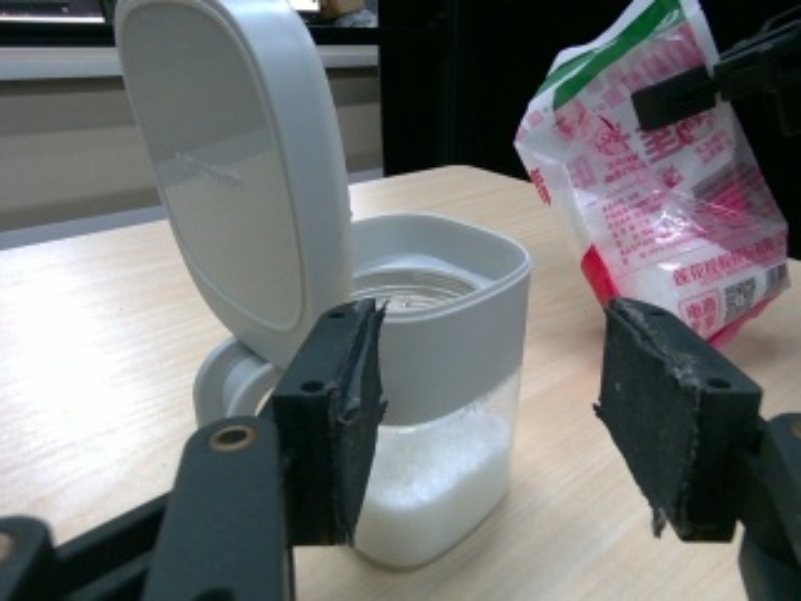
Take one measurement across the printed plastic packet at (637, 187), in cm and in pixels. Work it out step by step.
True span ≈ 11.0 cm
Opposite edges: (560, 218), (746, 145)
Span in the image = √((746 - 560)² + (218 - 145)²) = 200 px
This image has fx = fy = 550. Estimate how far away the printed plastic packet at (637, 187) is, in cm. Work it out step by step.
Depth = focal length × true span / span in the image = 550 × 11.0 / 200 = 30.2 cm
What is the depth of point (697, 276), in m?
0.298
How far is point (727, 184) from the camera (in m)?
0.304
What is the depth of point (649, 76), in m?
0.295
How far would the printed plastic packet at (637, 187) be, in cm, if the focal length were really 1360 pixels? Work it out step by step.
Depth = focal length × true span / span in the image = 1360 × 11.0 / 200 = 74.8 cm
